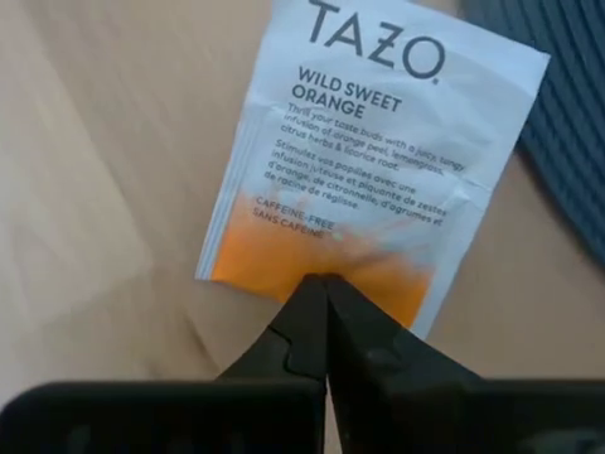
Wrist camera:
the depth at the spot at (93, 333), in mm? 110mm
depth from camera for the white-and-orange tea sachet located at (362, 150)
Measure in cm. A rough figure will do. 10cm
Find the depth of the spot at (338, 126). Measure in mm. 98mm
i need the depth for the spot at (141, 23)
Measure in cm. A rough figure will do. 11cm
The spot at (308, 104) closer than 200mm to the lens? yes
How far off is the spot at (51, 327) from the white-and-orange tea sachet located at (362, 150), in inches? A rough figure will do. 4in
